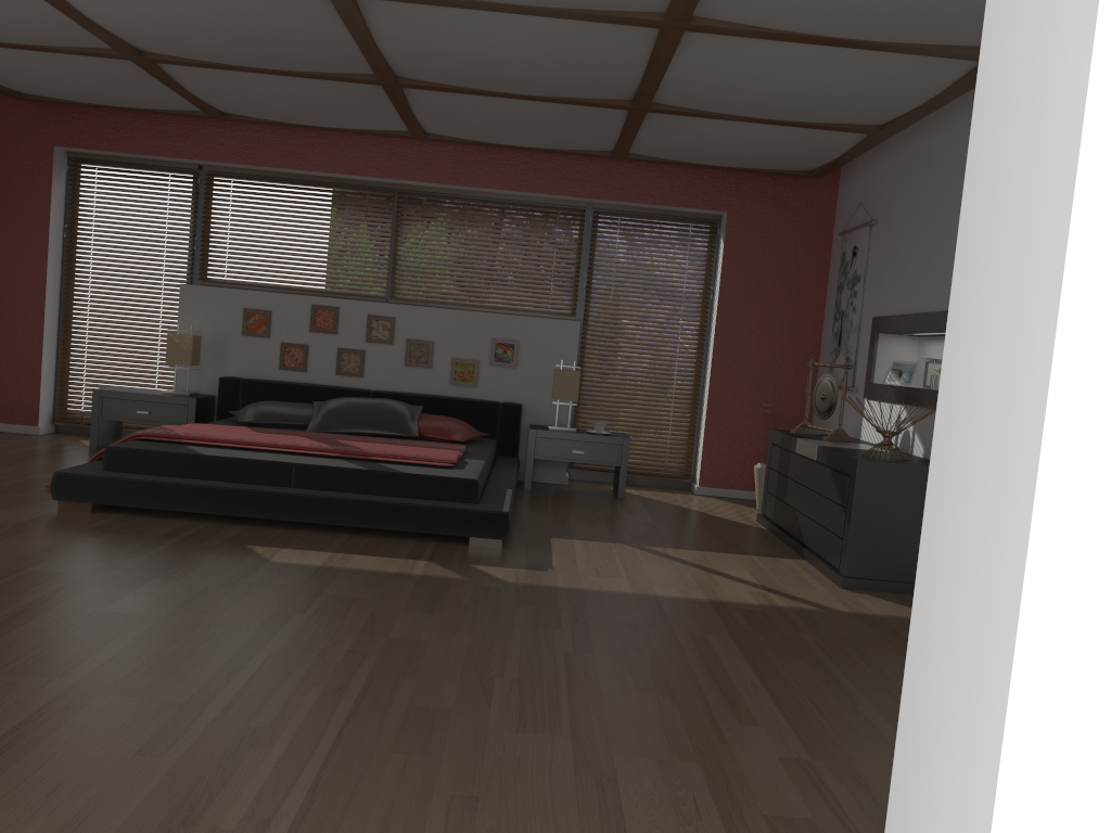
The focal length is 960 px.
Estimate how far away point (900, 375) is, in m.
5.788
